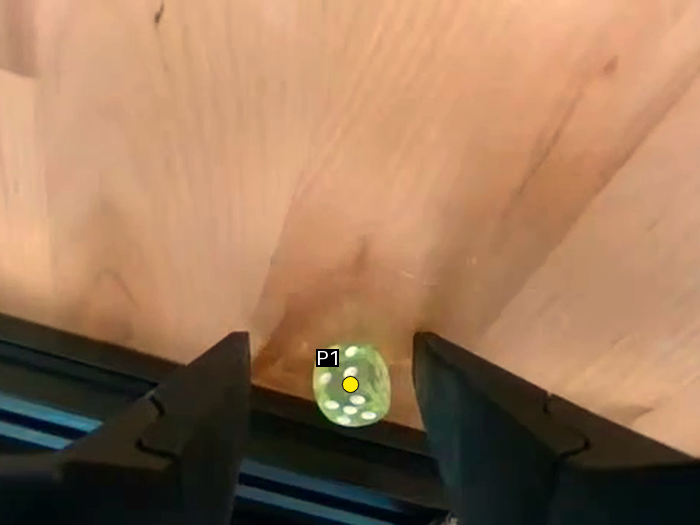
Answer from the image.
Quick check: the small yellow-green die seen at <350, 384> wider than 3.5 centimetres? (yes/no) no
